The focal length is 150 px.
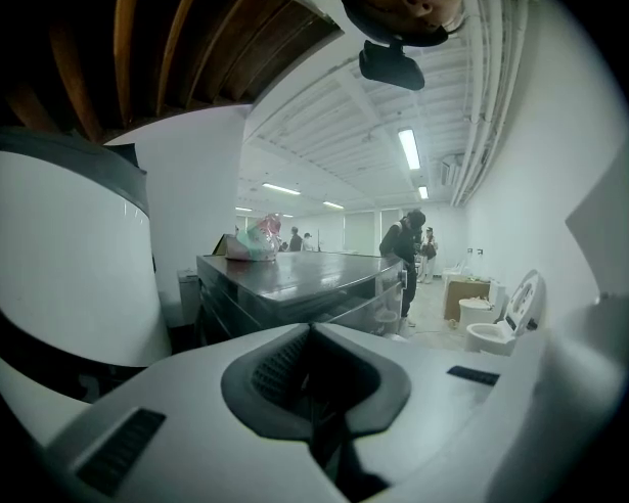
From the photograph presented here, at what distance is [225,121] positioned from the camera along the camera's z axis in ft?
4.10

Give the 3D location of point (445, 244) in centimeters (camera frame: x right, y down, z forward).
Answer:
(424.4, -19.2, 419.2)

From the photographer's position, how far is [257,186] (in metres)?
3.91

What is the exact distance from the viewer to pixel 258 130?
1.70m

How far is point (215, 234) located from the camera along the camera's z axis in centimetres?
143.7

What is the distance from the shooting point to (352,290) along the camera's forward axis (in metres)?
0.23

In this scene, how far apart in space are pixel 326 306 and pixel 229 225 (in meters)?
1.69

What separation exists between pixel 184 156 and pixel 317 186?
3.74m

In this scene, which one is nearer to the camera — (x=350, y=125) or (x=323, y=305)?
(x=323, y=305)

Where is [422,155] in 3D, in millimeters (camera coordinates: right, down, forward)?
(2166, -1878, 2419)

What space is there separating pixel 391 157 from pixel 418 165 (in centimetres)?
68.2

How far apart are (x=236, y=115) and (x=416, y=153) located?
2.57 metres

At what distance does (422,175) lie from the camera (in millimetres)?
3203

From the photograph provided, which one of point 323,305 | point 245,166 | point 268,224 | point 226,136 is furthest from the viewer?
point 245,166

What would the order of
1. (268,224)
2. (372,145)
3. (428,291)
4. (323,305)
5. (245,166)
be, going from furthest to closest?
(428,291), (245,166), (372,145), (268,224), (323,305)

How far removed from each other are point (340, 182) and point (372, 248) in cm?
228.6

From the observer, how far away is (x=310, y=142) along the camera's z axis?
7.896 ft

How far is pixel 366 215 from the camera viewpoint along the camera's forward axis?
16.168 ft

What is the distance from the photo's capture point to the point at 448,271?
381.7 cm

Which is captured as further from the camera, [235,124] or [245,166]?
[245,166]

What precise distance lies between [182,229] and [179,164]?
0.62 metres

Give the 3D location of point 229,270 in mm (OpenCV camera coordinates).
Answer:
(-171, 39, 286)

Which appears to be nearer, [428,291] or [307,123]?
[307,123]
